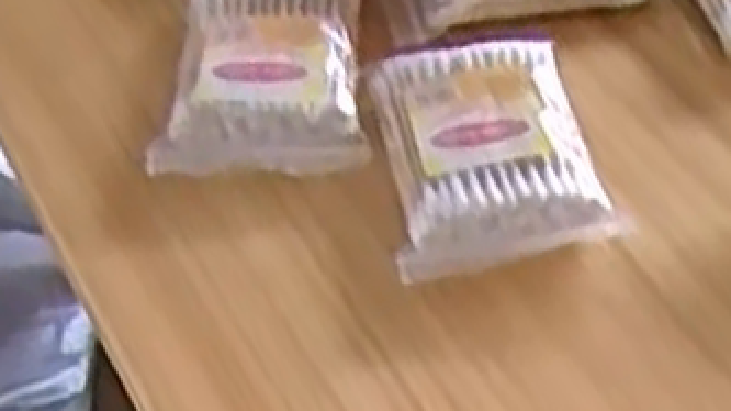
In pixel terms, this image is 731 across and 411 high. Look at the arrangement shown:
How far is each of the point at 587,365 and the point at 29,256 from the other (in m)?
0.654

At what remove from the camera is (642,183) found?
48.9 cm

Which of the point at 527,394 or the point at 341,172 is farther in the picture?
the point at 341,172

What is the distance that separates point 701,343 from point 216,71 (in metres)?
0.175

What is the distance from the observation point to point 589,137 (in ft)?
1.627

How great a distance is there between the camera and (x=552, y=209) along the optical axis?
46.9cm

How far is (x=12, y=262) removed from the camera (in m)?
1.022

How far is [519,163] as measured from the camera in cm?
47.7

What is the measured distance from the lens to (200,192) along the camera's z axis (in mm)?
501

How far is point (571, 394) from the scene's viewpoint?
17.12 inches

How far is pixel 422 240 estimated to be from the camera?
0.469 metres

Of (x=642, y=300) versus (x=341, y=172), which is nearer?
(x=642, y=300)

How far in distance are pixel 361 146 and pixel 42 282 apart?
0.569m

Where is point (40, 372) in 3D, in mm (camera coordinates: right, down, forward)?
(-195, 100, 1020)

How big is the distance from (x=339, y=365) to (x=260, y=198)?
6.6 centimetres

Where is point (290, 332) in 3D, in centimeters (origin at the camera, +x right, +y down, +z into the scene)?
(-2.1, 3.6, 46.8)

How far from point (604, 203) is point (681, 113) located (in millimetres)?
61

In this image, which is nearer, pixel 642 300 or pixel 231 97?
pixel 642 300

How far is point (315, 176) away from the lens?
1.648ft

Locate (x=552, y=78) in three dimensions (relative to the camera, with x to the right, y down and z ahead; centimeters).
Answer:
(5.8, -4.0, 51.3)
